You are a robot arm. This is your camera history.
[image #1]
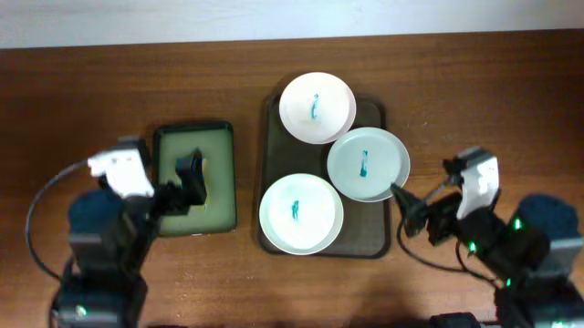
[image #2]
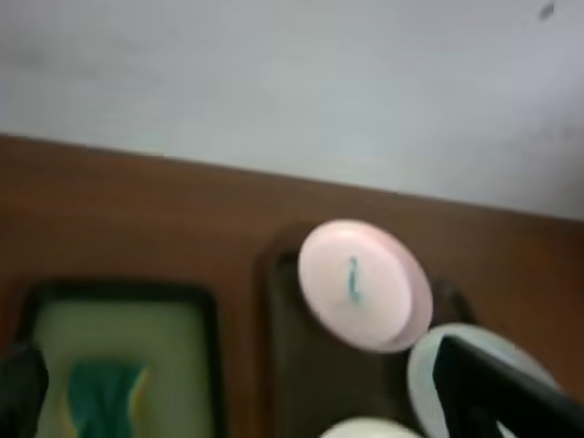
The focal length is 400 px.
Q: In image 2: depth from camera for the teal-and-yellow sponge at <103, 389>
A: 13.6 inches
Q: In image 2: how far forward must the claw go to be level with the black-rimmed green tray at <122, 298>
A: 11.1 inches
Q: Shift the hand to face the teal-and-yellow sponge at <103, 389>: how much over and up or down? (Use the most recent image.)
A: 4.8 inches to the left; 8.4 inches down
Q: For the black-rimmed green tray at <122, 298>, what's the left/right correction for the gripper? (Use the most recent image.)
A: 5.2 inches to the left
